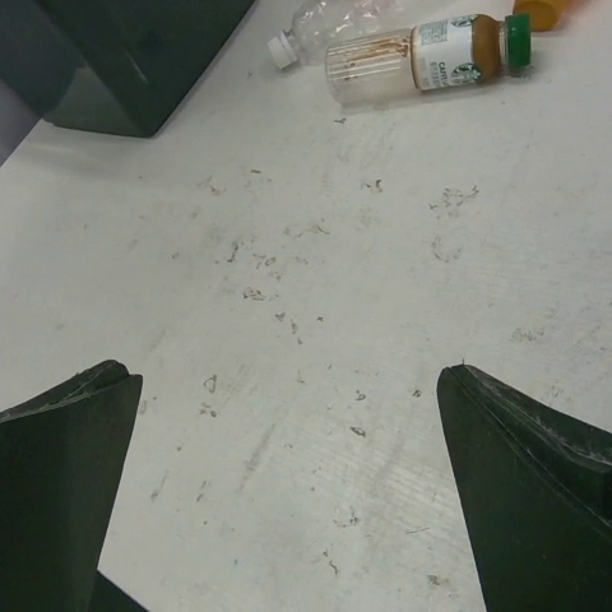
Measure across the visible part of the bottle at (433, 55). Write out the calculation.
Actual span ~ 16.7 cm
Edges: (326, 75), (529, 38)
Span in pixels = sqrt((529 - 326)**2 + (75 - 38)**2) = 206 px
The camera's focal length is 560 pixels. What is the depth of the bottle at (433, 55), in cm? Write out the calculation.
Distance = focal length * actual span / span in pixels = 560 * 16.7 / 206 = 45.4 cm
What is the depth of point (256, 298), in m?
0.443
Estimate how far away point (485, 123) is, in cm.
44.9
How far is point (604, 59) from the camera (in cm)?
43.9
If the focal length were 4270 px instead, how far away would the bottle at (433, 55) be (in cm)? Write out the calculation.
Distance = focal length * actual span / span in pixels = 4270 * 16.7 / 206 = 346.2 cm
